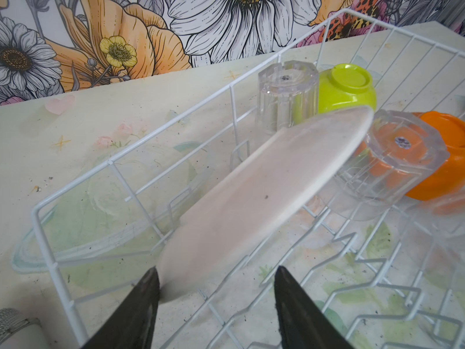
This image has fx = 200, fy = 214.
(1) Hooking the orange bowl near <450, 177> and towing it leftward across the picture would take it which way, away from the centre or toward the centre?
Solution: toward the centre
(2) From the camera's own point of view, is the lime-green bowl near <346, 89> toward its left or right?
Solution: right
